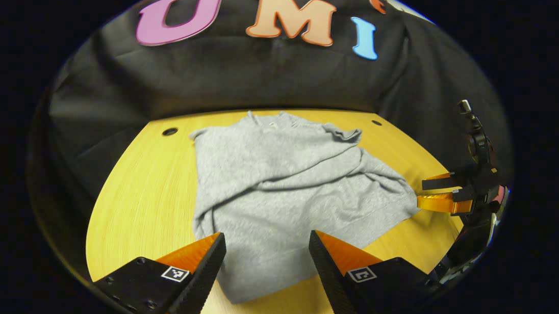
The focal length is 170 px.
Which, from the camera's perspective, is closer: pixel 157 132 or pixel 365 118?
pixel 157 132

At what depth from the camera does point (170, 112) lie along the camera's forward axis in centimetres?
44.8

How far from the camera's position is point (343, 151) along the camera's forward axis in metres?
0.34

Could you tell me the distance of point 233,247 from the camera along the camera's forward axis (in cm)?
16.9

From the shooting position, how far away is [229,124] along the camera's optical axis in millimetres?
465

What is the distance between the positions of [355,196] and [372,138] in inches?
12.33

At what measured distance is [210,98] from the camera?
469 millimetres

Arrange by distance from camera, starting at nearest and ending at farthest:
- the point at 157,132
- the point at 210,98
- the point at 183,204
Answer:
the point at 183,204 → the point at 157,132 → the point at 210,98

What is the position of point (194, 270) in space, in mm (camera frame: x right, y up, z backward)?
(-48, -73, -61)

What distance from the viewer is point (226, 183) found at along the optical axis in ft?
0.78

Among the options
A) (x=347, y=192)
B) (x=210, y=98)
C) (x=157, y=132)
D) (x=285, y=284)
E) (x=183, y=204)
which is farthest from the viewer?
(x=210, y=98)

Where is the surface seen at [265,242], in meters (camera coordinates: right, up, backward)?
(-0.016, -0.124, -0.183)

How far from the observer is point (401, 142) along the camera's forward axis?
48.4 cm

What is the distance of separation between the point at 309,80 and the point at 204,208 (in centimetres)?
55.3

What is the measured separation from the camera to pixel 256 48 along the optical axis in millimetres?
396

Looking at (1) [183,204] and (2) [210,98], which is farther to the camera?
(2) [210,98]

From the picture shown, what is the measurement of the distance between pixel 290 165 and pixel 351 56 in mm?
583

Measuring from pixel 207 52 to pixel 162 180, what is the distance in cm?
41.9

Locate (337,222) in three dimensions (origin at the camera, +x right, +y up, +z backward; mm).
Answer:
(89, -110, -216)

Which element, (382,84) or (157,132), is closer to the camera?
(157,132)

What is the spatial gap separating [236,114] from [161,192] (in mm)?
384

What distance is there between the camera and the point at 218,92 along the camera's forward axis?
0.46m

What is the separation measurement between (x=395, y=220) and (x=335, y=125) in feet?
1.32
